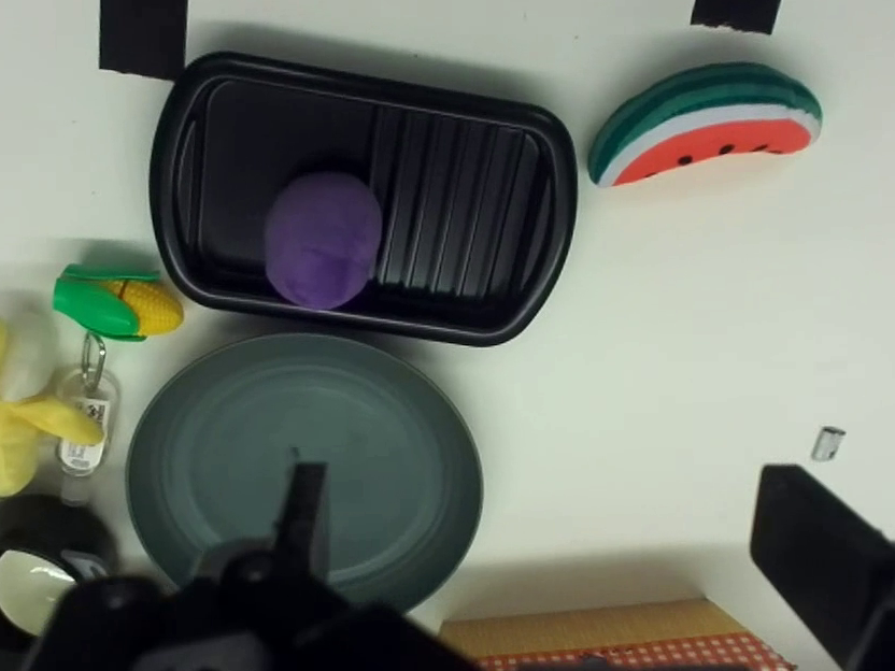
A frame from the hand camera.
Suppose someone pokes the basket @ (597, 632) so it slides left in the picture; does it go toward the centre or away from the centre of the frame?
Toward the centre.
If I push the black pot @ (43, 526) from its left side, will it move away from the centre or toward the centre of the photo?
Toward the centre.
To retreat from the black pot @ (43, 526), should a gripper at the image's centre head left or right in the picture?
Right.
If the camera pans right, will the basket @ (597, 632) drift toward the middle of the frame?
Yes.
